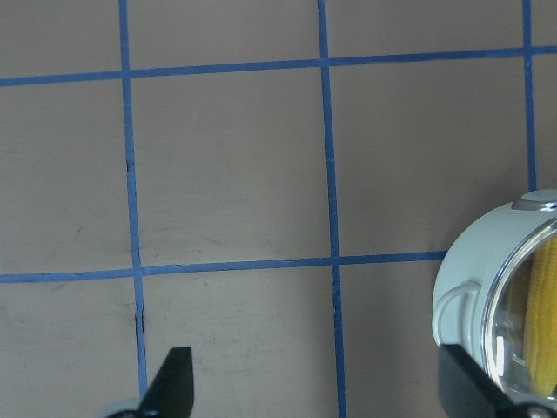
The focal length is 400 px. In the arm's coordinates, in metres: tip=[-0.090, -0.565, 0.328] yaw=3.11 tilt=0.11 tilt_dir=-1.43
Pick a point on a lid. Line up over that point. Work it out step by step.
Lid: at (519, 333)
Going straight down, the gripper lands at: (296, 257)
Error right in the picture: about 0.240 m
Error up in the picture: about -0.078 m
Picture right, in the arm's axes = (cos(yaw), sin(yaw)) = (cos(3.11), sin(3.11)) = (-1.000, 0.032)
Picture up, in the arm's axes = (-sin(yaw), cos(yaw)) = (-0.032, -1.000)
Move = error right * picture right + error up * picture up = 0.240 * (-1.000, 0.032) + (-0.078) * (-0.032, -1.000) = (-0.238, 0.086) m
Target = tip + move = (-0.090, -0.565) + (-0.238, 0.086) = (-0.328, -0.479) m
Length of the move = sqrt((-0.238)^2 + 0.086^2) = 0.253 m
Lined up already (within 0.02 m)? 0.253 >= 0.02, so no
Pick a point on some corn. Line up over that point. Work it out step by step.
Corn: at (540, 328)
Going straight down, the gripper lands at: (296, 257)
Error right in the picture: about 0.249 m
Error up in the picture: about -0.067 m
Picture right, in the arm's axes = (cos(yaw), sin(yaw)) = (cos(3.11), sin(3.11)) = (-1.000, 0.032)
Picture up, in the arm's axes = (-sin(yaw), cos(yaw)) = (-0.032, -1.000)
Move = error right * picture right + error up * picture up = 0.249 * (-1.000, 0.032) + (-0.067) * (-0.032, -1.000) = (-0.247, 0.075) m
Target = tip + move = (-0.090, -0.565) + (-0.247, 0.075) = (-0.337, -0.490) m
Length of the move = sqrt((-0.247)^2 + 0.075^2) = 0.258 m
Lined up already (within 0.02 m)? 0.258 >= 0.02, so no
